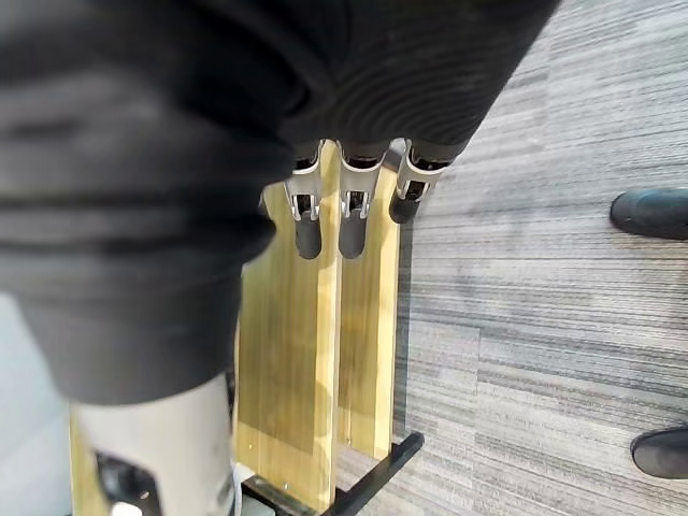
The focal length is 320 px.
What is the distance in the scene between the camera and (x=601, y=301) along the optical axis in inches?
18.76

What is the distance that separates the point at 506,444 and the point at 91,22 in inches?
27.35

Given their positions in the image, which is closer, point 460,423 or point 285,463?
point 285,463

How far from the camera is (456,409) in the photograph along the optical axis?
611 mm

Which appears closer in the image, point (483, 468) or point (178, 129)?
point (178, 129)

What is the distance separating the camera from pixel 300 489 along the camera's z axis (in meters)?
0.466

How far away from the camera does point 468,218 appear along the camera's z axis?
0.593 m

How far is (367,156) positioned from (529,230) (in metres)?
0.525

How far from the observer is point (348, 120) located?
0.071 m

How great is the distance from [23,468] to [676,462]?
0.809m

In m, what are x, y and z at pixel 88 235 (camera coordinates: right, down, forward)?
(-0.031, -0.004, 0.040)

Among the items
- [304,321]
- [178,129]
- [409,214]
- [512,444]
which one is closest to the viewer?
[178,129]

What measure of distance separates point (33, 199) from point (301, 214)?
0.114 metres

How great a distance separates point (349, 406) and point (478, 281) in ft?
1.124

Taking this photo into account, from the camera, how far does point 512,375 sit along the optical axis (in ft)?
1.808

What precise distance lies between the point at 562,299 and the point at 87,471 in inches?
28.04

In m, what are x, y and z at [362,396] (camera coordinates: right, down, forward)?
(0.054, 0.241, 0.621)

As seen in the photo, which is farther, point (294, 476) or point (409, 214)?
point (294, 476)

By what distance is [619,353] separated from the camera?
46.4cm

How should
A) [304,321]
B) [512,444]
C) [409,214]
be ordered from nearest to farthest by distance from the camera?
1. [409,214]
2. [304,321]
3. [512,444]

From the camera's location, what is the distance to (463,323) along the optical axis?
1.969 feet

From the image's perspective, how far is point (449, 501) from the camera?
2.027 feet

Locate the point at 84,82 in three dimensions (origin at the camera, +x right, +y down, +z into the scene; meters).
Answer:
(-0.027, -0.020, 0.035)
